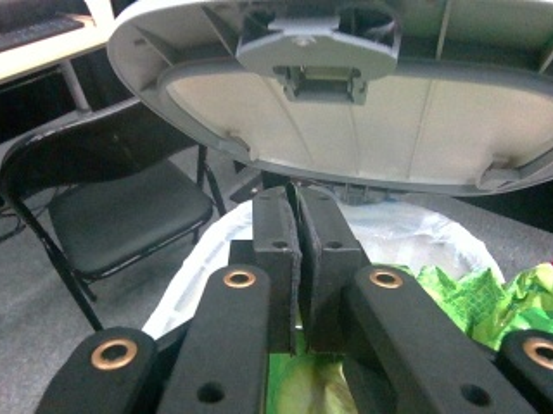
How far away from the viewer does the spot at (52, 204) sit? 96.8 cm or so.
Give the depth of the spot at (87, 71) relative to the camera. Roughly 159.6 cm from the viewpoint.
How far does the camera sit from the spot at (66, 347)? It's 111.5 cm away.
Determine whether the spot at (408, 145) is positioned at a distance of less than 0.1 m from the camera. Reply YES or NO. NO
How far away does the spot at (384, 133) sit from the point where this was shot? Roughly 19.3 cm.
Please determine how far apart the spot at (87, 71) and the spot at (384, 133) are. Straight line: 175.1 cm.
